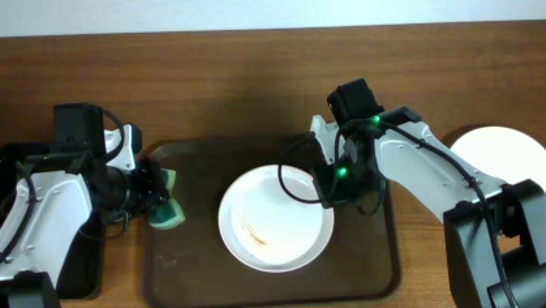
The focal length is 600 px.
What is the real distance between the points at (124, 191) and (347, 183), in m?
0.308
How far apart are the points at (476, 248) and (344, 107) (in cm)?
33.5
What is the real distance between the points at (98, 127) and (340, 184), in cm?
34.3
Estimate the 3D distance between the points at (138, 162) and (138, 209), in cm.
6.4
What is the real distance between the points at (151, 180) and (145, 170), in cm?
1.8
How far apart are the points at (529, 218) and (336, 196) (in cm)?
36.2
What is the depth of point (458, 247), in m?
0.543
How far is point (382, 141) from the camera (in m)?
0.686
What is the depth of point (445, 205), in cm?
58.7
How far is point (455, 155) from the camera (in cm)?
62.5
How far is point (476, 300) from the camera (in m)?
0.548
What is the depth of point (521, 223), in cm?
58.0
